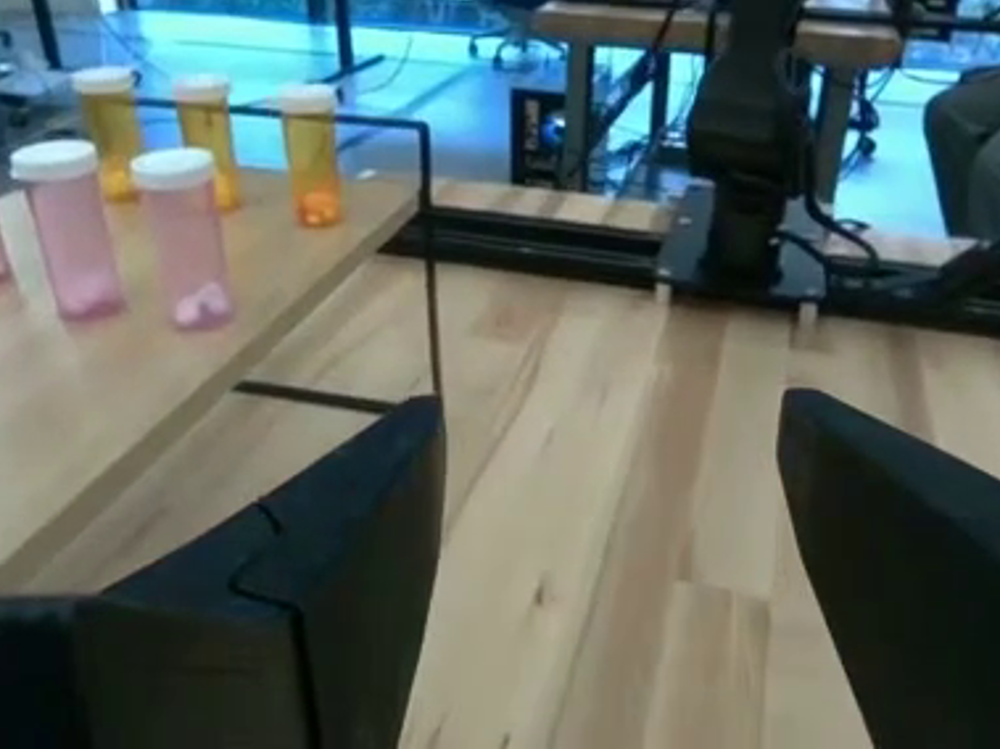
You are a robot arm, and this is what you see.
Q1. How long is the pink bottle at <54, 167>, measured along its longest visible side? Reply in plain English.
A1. around 64 mm

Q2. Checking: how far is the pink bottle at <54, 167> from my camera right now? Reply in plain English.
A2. Maybe 297 mm.

